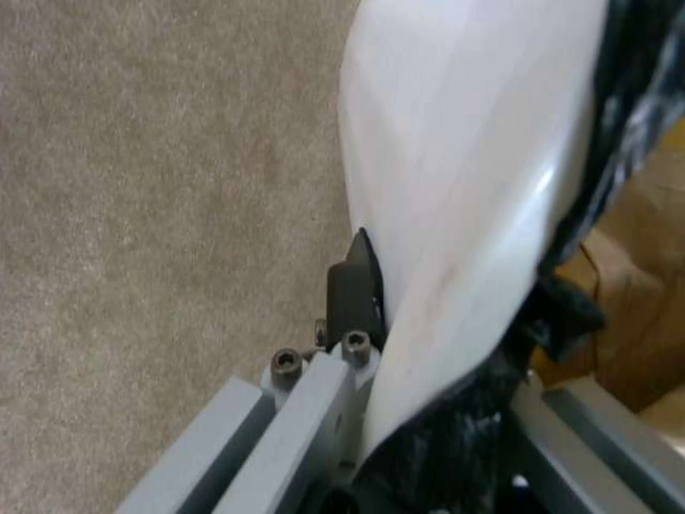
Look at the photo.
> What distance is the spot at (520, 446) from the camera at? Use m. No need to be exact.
The camera is 0.08 m from the spot at (520, 446).
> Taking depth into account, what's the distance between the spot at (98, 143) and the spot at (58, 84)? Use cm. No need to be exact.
About 4 cm.
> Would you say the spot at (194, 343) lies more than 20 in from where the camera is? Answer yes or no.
No
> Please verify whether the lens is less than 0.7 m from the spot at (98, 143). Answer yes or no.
Yes
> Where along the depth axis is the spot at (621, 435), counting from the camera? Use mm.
Its depth is about 73 mm.
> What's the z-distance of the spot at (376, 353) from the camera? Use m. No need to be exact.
0.10 m from the camera.
